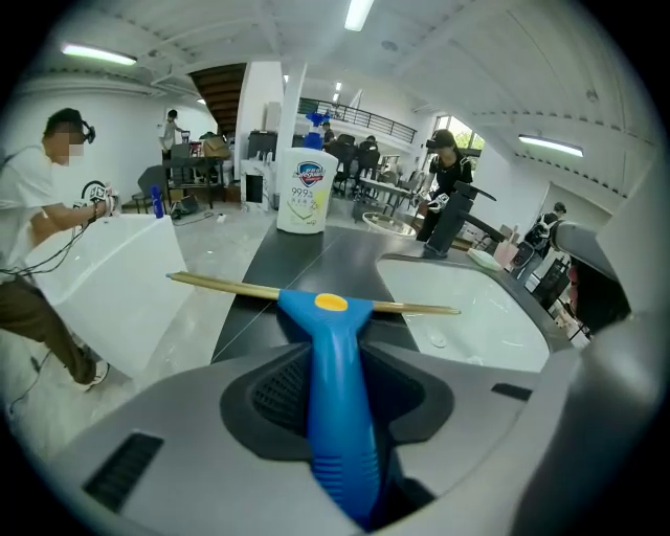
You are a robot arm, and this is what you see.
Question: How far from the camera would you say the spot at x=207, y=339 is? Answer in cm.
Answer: 85.9 cm

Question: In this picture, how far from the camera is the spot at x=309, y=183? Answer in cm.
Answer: 25.0 cm

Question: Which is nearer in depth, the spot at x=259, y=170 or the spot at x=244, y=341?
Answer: the spot at x=244, y=341

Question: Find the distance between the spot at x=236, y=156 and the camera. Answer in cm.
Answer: 251.9 cm

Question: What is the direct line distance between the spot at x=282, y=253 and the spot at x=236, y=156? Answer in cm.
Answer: 366.6 cm

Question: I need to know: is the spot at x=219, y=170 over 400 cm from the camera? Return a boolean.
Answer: false

